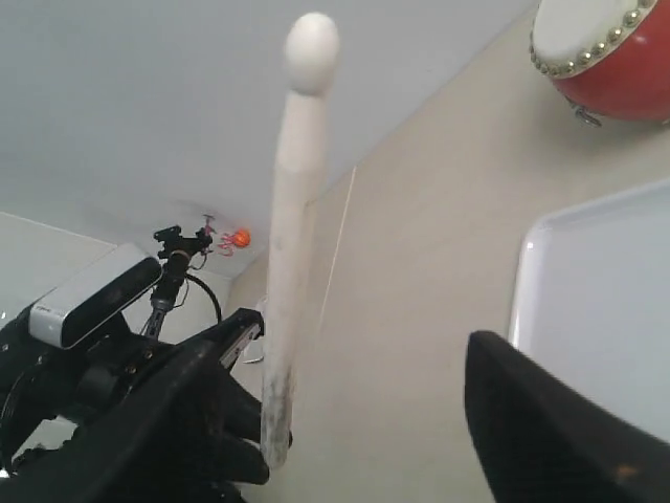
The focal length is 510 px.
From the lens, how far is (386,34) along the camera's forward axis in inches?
29.13

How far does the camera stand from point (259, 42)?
840mm

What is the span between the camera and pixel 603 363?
1.205ft

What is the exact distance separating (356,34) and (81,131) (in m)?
0.843

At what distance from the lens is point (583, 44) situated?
0.339 metres

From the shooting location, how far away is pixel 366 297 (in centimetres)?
80.1

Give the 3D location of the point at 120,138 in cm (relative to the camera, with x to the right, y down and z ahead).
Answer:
(-51.9, -22.7, 127.0)

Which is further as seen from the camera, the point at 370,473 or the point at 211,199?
the point at 211,199

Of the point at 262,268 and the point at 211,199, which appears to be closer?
the point at 211,199

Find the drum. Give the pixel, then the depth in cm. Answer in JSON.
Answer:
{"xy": [612, 68], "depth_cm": 33.5}

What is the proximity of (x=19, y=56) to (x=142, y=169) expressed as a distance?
41.6cm

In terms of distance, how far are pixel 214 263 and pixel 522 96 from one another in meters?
1.647

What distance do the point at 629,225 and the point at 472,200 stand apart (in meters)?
0.227

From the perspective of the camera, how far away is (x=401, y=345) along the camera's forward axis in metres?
0.649

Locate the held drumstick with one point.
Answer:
(292, 241)

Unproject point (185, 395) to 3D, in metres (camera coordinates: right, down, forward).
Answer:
(-0.027, 0.030, 0.095)

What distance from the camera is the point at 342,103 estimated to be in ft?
2.994

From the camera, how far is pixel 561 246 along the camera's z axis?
443mm

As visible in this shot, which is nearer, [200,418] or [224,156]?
[200,418]
